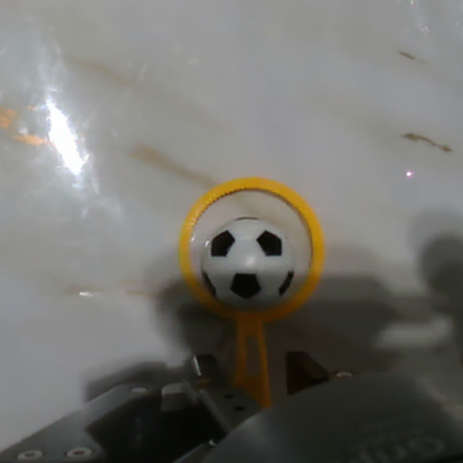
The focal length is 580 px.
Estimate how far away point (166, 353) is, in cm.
24.2
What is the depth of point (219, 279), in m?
0.215
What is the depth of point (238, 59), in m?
0.241
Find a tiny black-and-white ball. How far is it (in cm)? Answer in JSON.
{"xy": [248, 261], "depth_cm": 20.9}
